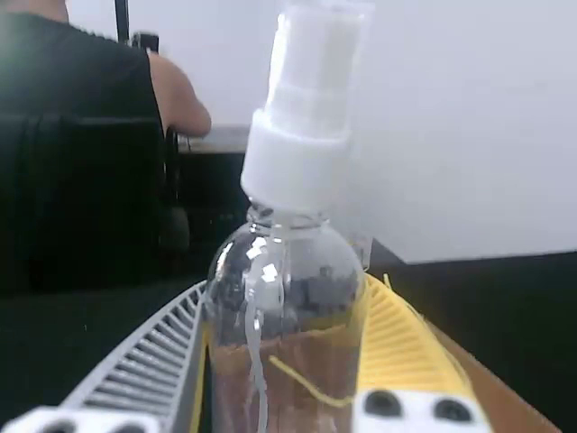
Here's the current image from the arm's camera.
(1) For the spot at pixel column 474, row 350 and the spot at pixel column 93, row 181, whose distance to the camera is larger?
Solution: The spot at pixel column 93, row 181.
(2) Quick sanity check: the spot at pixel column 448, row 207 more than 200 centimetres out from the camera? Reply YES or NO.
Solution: NO.
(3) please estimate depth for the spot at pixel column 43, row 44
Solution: ~62 centimetres.
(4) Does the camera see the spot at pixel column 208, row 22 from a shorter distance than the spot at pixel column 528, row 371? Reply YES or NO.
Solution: NO.
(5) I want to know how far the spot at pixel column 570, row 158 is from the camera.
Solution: ~80 centimetres.
